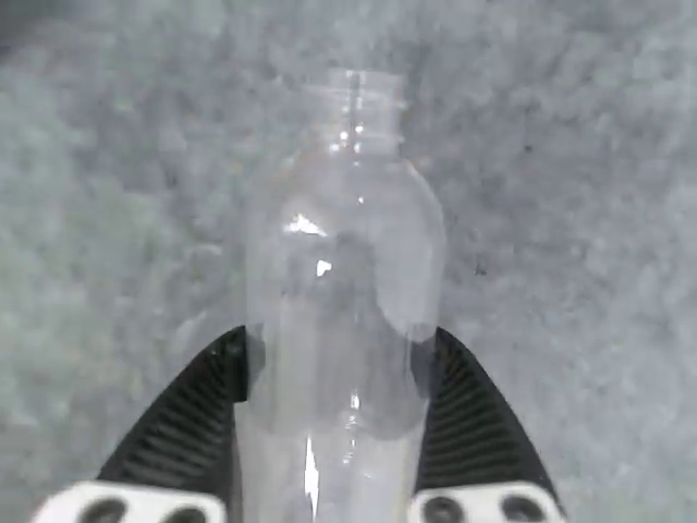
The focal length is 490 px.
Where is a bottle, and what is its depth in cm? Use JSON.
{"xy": [346, 234], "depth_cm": 13.8}
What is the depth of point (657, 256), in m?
0.171
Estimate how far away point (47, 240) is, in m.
0.138
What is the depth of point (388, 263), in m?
0.142
